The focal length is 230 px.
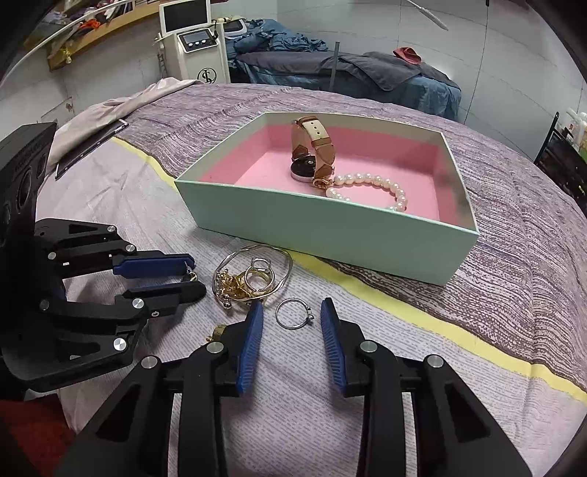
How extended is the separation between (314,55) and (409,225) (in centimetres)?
127.0

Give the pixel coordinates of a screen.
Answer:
(194, 40)

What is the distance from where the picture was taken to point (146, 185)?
0.735ft

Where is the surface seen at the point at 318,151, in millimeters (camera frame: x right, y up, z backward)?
(20, 77, -169)

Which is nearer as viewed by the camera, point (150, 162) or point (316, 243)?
point (316, 243)

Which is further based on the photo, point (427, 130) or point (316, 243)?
point (427, 130)

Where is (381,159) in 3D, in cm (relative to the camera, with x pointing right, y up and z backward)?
(9.4, 9.4, -21.6)

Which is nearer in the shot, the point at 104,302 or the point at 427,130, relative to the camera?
the point at 104,302

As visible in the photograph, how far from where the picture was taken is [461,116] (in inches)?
33.37

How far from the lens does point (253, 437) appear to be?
0.254 feet

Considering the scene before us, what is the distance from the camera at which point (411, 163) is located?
0.665 feet

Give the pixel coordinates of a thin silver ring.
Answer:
(293, 313)

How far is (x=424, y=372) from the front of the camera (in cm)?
6.1

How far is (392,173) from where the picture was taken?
204 mm

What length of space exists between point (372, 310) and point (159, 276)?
0.142 meters

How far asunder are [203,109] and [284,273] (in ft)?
1.381

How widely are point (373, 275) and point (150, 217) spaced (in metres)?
0.207

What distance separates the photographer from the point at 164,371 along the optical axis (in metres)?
0.062

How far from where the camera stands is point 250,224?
0.150 meters
